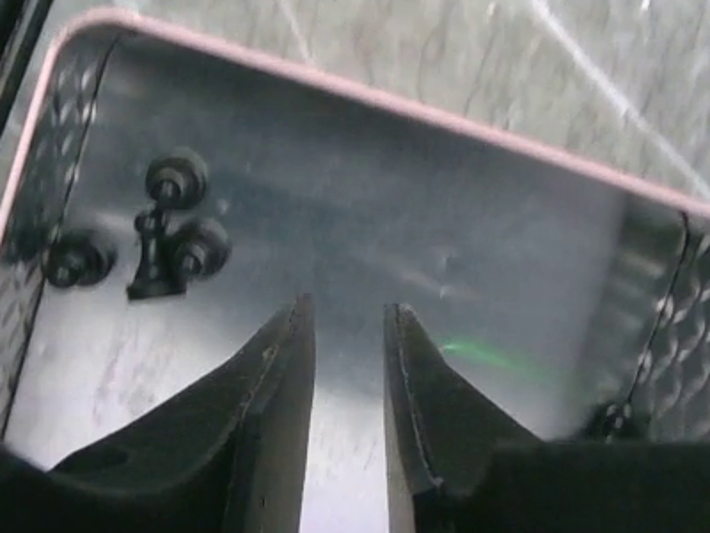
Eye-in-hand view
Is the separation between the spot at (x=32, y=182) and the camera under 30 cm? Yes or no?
yes
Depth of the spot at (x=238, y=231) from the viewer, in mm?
around 215 mm
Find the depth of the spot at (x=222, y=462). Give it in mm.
around 77 mm
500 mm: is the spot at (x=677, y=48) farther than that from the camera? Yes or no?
no
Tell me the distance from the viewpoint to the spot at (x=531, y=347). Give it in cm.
around 22.7 cm
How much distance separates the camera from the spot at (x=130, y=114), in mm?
around 207 mm
